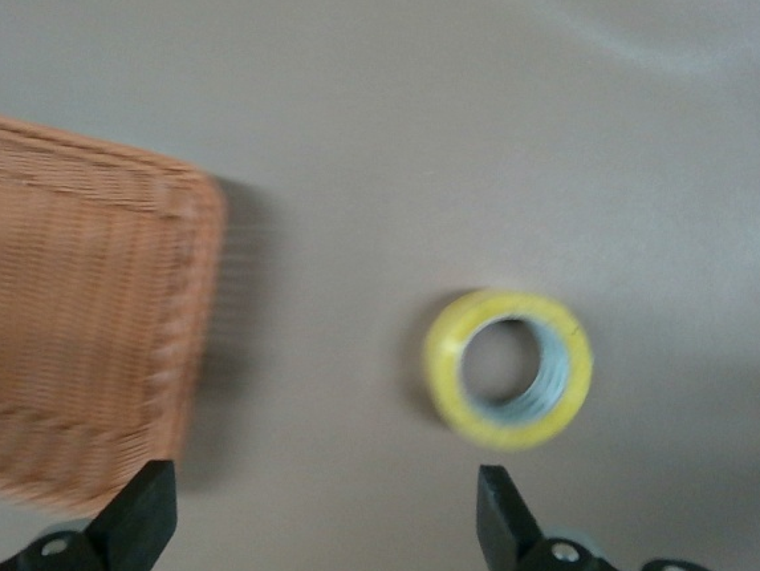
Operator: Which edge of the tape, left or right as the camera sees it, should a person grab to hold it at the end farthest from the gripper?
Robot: right
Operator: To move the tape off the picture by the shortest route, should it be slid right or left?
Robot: right
